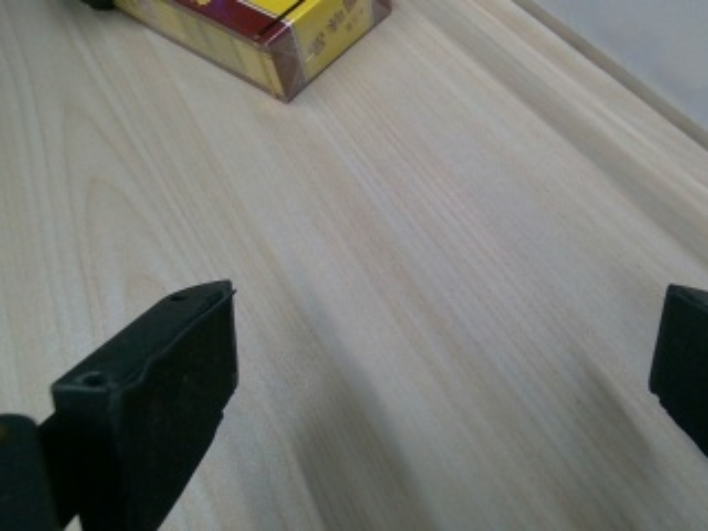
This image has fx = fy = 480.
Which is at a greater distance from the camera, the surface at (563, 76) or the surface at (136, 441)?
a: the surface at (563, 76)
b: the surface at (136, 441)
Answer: a
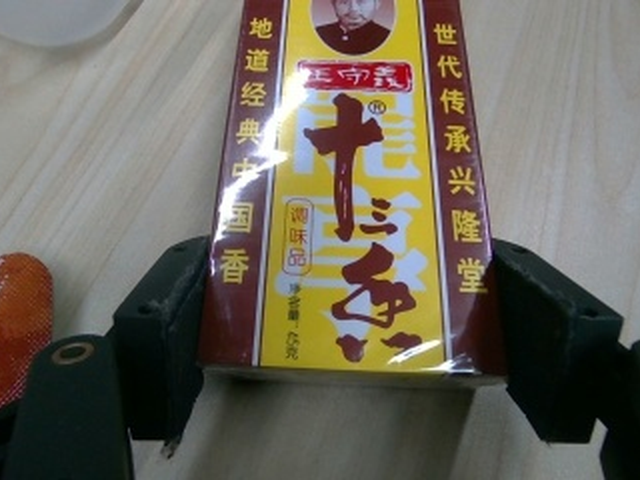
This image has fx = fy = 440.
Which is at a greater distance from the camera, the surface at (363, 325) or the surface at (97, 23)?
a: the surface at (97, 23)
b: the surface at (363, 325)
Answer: a
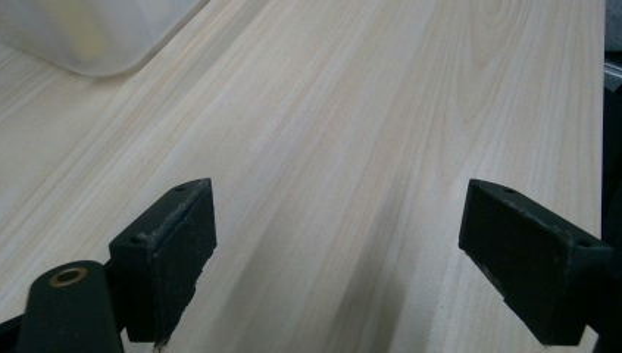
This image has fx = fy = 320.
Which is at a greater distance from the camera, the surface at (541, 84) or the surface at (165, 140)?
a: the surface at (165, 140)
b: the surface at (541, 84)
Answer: b
